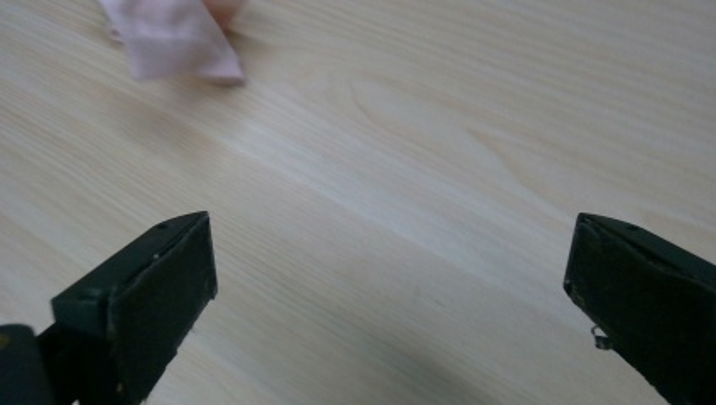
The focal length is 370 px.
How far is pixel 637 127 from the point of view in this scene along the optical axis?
192 mm

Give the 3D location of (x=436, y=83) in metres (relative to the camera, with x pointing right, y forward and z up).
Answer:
(0.044, 0.206, 0.067)

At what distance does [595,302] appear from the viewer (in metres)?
0.079

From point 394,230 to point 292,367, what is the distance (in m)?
0.070

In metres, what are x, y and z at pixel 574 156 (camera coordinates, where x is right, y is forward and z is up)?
(0.110, 0.184, 0.023)

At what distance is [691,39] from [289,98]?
24.5 cm

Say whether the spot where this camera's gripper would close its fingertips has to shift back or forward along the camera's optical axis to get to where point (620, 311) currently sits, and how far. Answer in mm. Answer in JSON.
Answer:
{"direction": "back", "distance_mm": 39}

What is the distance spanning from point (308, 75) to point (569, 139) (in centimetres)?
14.5

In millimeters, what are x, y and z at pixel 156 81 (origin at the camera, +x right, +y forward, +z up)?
(-115, 209, 69)

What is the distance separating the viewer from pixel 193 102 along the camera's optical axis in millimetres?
201

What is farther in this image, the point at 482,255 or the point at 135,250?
the point at 482,255

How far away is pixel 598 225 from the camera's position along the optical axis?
0.258ft

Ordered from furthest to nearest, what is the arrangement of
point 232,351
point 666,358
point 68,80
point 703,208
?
1. point 68,80
2. point 703,208
3. point 232,351
4. point 666,358

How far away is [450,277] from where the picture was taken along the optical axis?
15.6 centimetres

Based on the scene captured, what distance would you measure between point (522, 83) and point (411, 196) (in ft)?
0.324

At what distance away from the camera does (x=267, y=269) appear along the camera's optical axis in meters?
0.158

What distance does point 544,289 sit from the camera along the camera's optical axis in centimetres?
15.4

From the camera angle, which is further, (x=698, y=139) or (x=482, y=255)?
(x=698, y=139)

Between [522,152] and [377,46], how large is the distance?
0.344 ft

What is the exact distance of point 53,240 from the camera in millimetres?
165

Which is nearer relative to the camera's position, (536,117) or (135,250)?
(135,250)

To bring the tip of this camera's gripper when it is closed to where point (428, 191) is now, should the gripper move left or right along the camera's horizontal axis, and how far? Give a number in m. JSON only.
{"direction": "right", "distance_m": 0.025}

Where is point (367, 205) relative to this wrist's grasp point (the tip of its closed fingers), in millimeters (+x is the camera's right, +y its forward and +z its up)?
(-4, 59, 5)

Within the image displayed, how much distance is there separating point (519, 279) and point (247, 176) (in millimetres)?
133

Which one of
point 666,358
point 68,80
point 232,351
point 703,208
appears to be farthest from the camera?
point 68,80

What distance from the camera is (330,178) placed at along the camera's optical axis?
178 millimetres

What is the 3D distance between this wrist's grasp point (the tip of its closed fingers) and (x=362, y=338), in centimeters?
5.8
